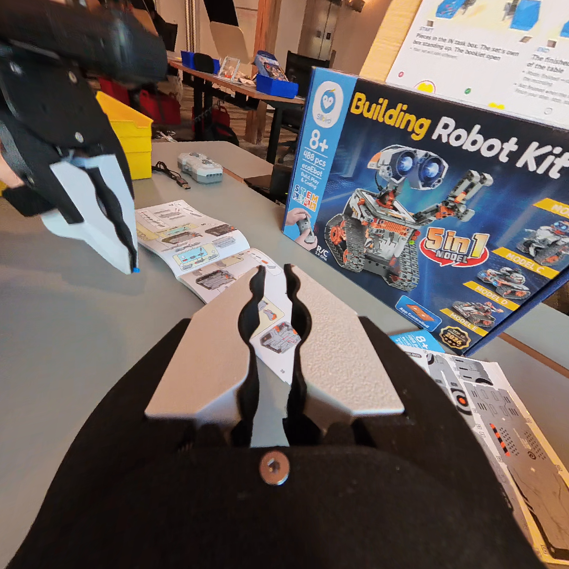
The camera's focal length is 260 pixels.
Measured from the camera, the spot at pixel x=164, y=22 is 325.0cm away.
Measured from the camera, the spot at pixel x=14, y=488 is 14.8cm away.
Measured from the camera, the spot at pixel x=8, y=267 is 27.2cm away.
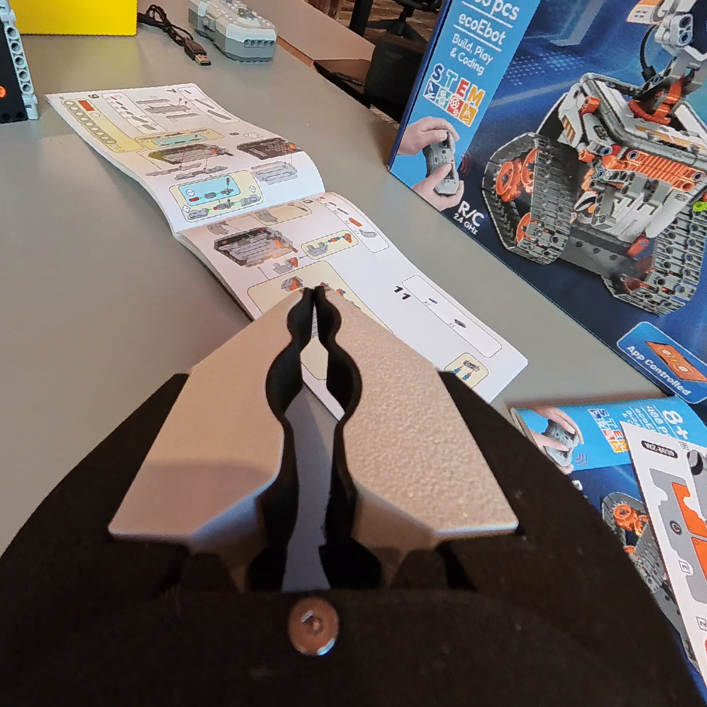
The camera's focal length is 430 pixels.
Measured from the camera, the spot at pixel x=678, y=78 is 21.4cm away.
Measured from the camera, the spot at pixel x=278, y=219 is 26.6cm away.
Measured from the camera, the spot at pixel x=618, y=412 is 25.2cm away.
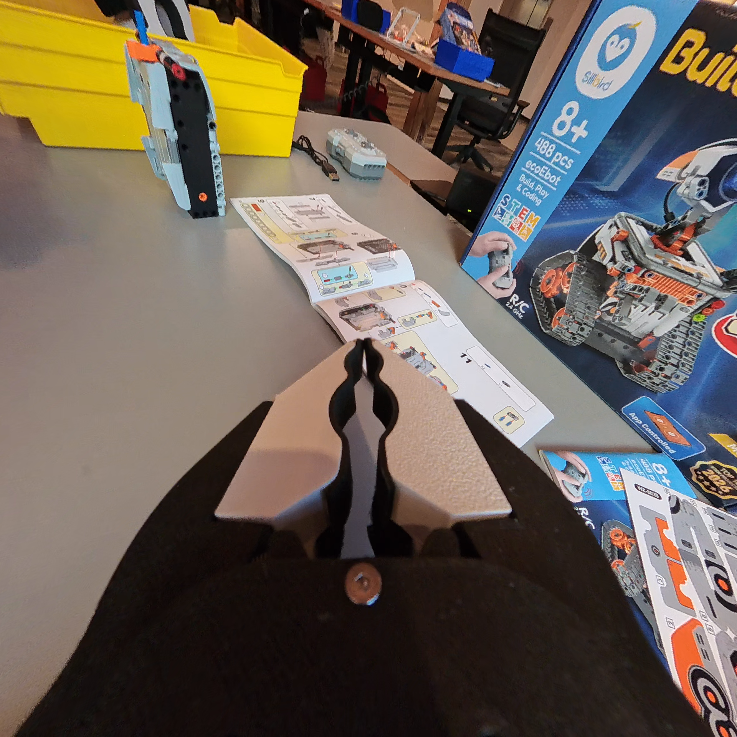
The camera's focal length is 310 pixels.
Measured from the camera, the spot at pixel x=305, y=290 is 27.6cm away.
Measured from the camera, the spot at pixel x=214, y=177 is 28.3cm away.
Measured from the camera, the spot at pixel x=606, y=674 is 4.1cm away.
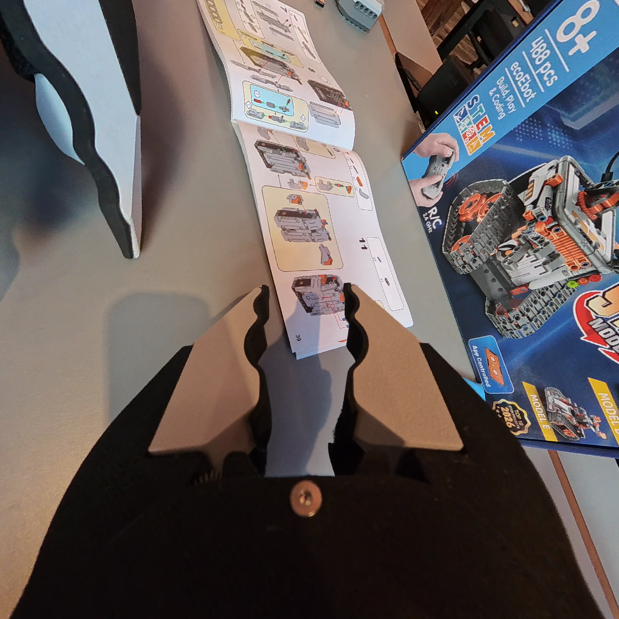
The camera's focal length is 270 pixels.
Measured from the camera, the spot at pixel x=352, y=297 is 12.1cm away.
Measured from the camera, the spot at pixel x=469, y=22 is 167.7cm away.
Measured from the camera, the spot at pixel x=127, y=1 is 10.5cm away.
